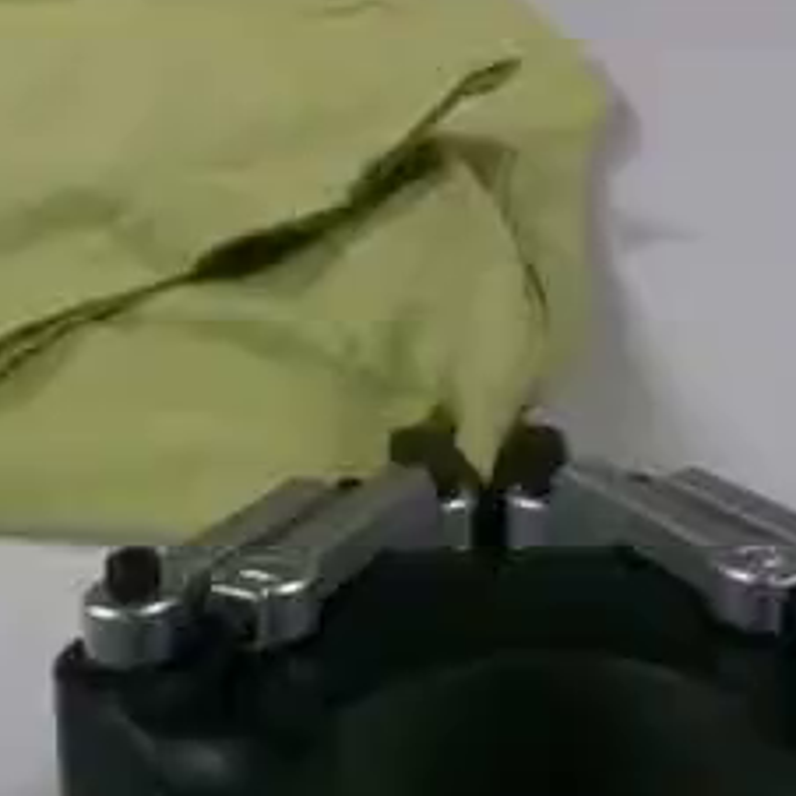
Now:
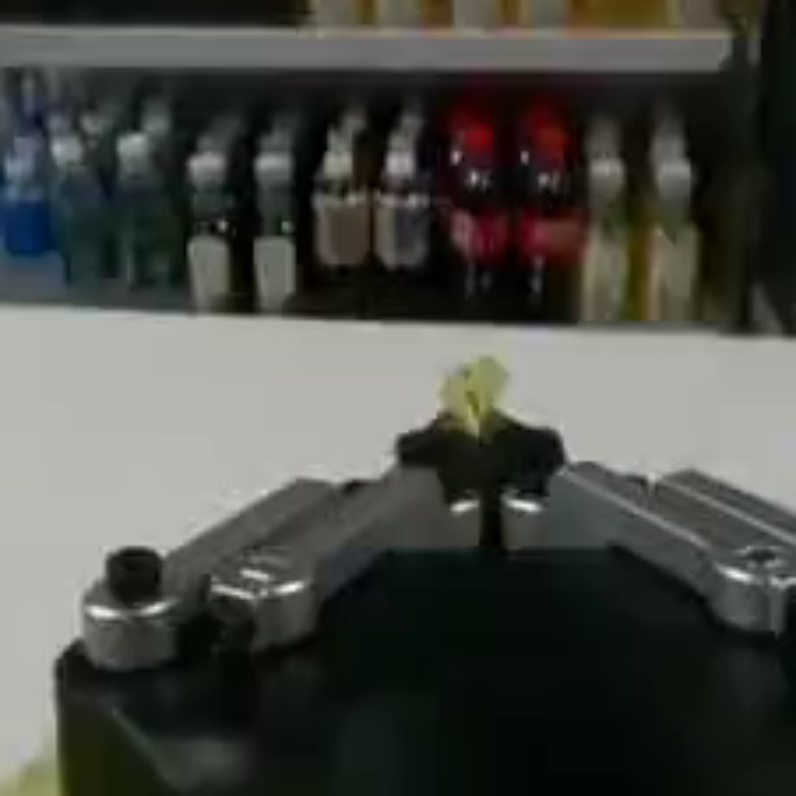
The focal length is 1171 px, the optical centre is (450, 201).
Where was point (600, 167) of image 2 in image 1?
out of view
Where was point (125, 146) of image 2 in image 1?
out of view
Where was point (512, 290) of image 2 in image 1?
out of view
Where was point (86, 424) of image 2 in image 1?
out of view
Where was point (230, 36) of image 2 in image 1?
out of view
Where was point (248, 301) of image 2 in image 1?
hidden
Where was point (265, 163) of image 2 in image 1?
out of view
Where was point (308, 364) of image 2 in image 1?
out of view
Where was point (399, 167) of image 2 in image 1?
out of view
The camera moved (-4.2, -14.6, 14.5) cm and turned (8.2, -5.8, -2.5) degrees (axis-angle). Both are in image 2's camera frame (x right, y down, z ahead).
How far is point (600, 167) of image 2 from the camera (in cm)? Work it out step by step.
Match in image 1: out of view, so can't triangulate
Estimated depth: about 124.1 cm
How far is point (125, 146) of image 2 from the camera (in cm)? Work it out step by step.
Match in image 1: out of view, so can't triangulate
Estimated depth: about 127.8 cm
